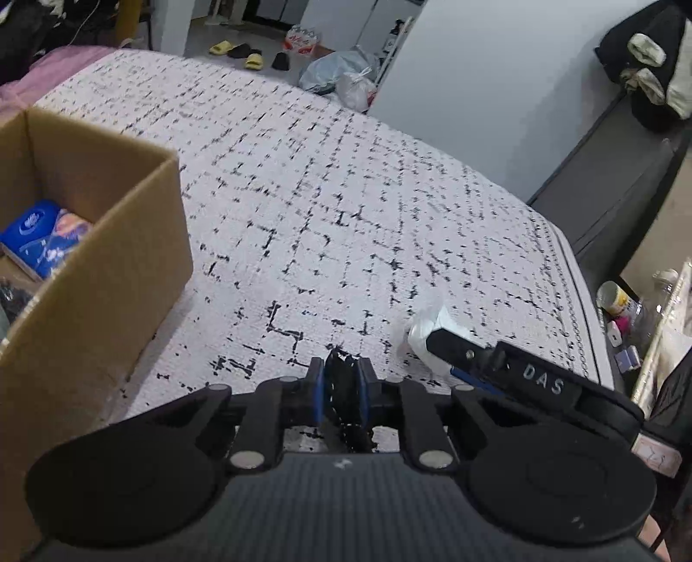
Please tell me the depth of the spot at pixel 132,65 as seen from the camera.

35.1 cm

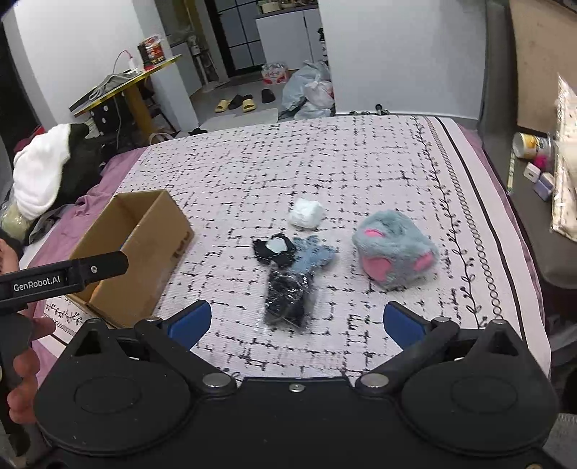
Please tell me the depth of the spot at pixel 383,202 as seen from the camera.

40.9 cm

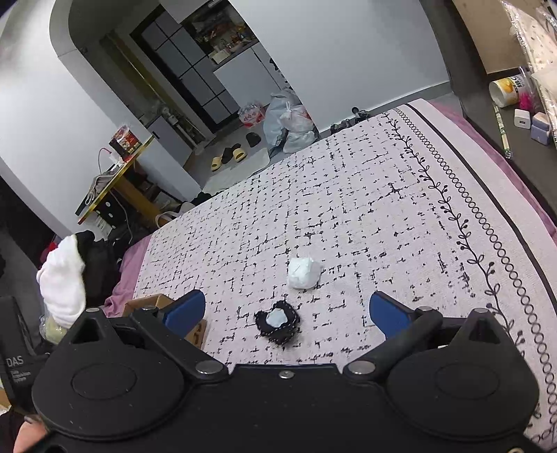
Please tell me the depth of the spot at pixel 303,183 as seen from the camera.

51.5 cm

